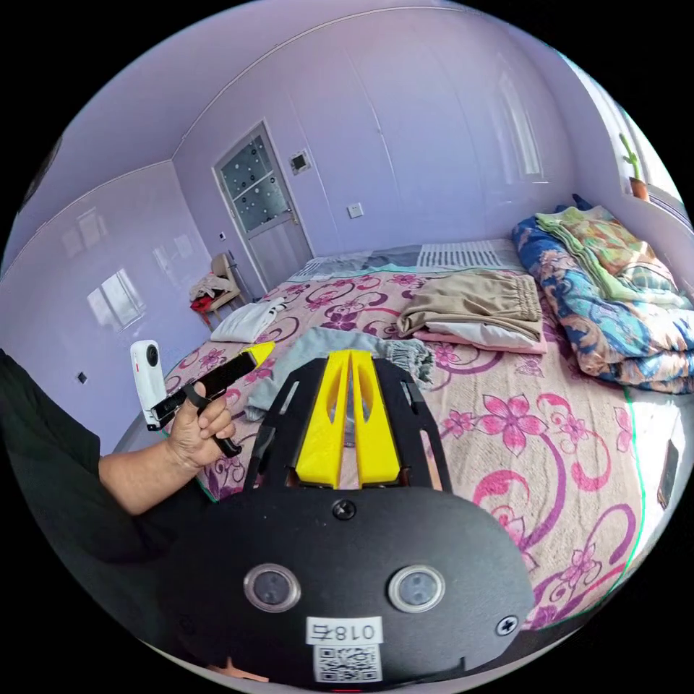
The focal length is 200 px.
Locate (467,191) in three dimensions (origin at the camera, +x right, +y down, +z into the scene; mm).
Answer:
(787, -1045, 941)

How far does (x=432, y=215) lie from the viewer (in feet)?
3.78

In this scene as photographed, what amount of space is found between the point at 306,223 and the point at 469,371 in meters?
1.78

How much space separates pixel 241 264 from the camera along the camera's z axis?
7.089ft

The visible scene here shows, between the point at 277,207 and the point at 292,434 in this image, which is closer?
the point at 292,434

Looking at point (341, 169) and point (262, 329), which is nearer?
point (262, 329)

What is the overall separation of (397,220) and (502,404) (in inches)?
56.37

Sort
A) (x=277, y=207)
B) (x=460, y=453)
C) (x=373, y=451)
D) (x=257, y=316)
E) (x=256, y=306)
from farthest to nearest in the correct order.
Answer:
(x=277, y=207) → (x=256, y=306) → (x=257, y=316) → (x=460, y=453) → (x=373, y=451)

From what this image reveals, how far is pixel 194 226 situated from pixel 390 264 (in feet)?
9.21

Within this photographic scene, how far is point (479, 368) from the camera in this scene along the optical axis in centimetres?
40.5

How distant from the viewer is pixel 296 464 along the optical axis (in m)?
0.06

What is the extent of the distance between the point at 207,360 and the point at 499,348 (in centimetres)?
103.9

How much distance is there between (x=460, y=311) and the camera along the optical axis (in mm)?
462

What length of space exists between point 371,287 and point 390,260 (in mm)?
416

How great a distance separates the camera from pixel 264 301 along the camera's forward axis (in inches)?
45.82

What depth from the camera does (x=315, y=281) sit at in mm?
1195

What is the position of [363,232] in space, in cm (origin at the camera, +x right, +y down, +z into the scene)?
(14.1, -94.8, 144.6)

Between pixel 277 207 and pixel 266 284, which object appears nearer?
pixel 277 207

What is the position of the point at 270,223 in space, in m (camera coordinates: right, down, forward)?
(-0.749, -1.291, 1.715)

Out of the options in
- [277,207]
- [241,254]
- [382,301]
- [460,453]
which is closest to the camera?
[460,453]

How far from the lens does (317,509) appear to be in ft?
0.15

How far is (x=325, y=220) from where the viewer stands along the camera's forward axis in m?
1.50

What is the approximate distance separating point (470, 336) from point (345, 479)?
1.325 ft
